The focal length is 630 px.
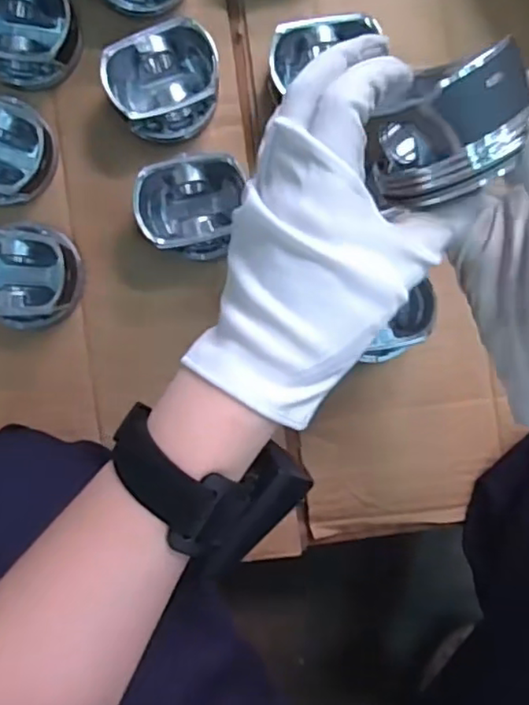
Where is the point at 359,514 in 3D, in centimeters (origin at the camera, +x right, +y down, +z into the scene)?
(6.9, 11.7, 47.1)

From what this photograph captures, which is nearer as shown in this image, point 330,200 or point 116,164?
point 330,200

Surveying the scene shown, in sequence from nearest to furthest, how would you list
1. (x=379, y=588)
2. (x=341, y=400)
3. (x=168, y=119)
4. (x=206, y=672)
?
(x=206, y=672) → (x=168, y=119) → (x=341, y=400) → (x=379, y=588)

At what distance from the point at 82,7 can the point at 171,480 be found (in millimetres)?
364

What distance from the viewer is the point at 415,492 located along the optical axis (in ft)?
1.547

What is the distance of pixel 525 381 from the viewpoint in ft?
0.984

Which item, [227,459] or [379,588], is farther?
[379,588]

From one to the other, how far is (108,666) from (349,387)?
0.253 meters

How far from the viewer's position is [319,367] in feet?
0.858

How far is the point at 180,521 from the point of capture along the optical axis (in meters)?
0.264

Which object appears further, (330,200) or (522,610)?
(522,610)

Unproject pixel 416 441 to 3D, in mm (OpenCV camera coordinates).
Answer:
(110, 63, 466)

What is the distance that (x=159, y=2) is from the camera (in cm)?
42.9

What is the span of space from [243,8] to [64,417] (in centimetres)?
32.7

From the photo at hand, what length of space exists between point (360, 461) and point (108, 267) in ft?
0.760

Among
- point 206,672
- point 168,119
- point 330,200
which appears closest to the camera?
point 330,200

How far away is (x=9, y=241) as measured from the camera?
1.356 feet

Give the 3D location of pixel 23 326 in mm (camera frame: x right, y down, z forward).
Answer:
(-171, -19, 443)

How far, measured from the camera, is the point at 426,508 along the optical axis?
474 millimetres

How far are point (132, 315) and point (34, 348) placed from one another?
7.4cm

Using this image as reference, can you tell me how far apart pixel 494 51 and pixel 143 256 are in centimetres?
27.5

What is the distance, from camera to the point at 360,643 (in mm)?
695

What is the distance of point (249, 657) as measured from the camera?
42.1 centimetres
